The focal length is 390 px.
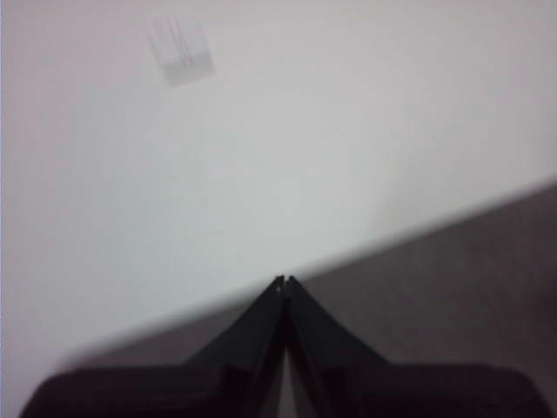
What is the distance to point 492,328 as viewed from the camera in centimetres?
51.2

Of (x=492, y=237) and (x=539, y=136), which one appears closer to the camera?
(x=492, y=237)

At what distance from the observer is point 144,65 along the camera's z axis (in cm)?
67.3

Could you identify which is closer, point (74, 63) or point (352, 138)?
point (74, 63)

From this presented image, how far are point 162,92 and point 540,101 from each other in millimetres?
756

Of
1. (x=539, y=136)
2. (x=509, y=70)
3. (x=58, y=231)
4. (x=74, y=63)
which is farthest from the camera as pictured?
(x=539, y=136)

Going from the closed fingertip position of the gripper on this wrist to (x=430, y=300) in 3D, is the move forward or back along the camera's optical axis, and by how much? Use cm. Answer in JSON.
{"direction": "forward", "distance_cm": 47.6}

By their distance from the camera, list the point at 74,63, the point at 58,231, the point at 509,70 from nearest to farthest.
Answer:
the point at 74,63, the point at 58,231, the point at 509,70

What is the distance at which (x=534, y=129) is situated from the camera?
2.758 feet

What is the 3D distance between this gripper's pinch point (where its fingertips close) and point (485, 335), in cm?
46.7

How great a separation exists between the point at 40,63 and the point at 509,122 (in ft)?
2.90

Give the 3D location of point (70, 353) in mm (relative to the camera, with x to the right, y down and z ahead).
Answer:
(-420, 280, 774)

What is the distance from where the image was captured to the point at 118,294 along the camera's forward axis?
76.4 centimetres

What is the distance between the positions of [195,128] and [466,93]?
0.54 m

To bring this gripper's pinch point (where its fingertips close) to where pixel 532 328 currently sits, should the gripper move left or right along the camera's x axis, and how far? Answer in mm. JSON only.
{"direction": "right", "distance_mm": 304}

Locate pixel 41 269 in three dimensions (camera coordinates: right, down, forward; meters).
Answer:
(-0.445, 0.109, 0.725)

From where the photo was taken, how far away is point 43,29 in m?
0.63

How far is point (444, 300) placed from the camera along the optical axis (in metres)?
0.60

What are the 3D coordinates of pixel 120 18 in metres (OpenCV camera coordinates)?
(-0.268, -0.311, 0.647)

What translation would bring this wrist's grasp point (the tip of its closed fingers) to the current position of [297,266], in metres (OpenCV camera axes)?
(0.025, 0.092, 0.686)

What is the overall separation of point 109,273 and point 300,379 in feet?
2.42

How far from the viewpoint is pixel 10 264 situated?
2.341 feet

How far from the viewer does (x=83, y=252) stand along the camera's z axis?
28.82 inches

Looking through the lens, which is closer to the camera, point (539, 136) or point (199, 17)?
point (199, 17)

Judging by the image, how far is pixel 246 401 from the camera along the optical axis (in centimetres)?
7.2

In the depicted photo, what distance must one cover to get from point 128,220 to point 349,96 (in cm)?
47.5

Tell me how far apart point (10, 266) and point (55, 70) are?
0.36 metres
